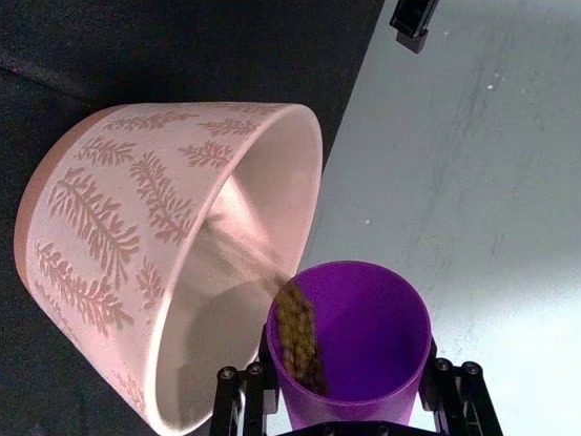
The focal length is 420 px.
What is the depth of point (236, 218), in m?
0.23
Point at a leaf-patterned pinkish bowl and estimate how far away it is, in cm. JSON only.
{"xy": [96, 206], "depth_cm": 12.8}
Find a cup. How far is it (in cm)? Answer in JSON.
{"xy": [367, 331], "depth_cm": 16.6}
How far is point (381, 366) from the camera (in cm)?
16.6
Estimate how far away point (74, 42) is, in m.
0.15
